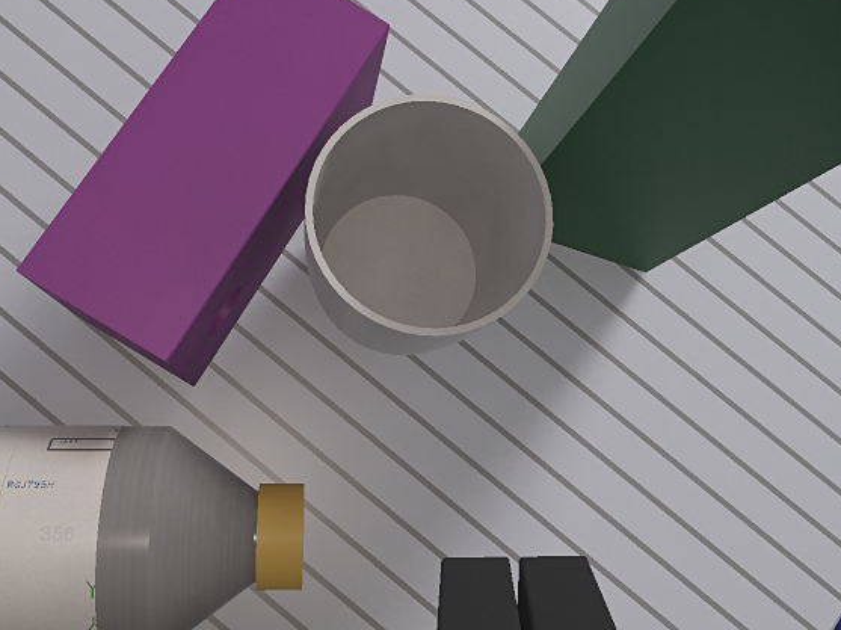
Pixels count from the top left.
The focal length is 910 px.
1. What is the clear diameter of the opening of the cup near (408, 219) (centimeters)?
6 cm
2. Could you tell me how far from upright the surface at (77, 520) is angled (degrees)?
79 deg
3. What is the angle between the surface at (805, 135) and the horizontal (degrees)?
90 deg
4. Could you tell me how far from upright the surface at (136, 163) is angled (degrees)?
90 deg
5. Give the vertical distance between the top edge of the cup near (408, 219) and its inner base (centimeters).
7 cm
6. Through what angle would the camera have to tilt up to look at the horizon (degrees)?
77 deg
